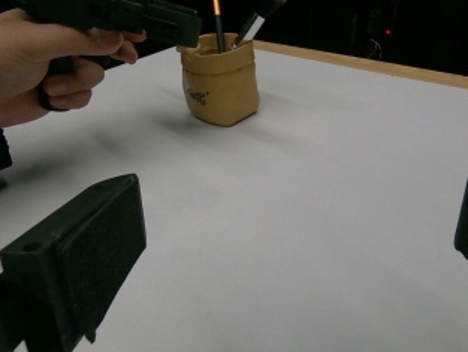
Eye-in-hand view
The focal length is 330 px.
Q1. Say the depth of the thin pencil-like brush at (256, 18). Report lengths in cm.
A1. 30.7

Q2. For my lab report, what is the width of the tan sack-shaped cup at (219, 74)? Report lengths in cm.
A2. 7.7

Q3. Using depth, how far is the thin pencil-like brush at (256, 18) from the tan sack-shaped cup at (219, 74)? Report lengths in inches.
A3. 2.5

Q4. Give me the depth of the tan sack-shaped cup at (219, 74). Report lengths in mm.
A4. 312

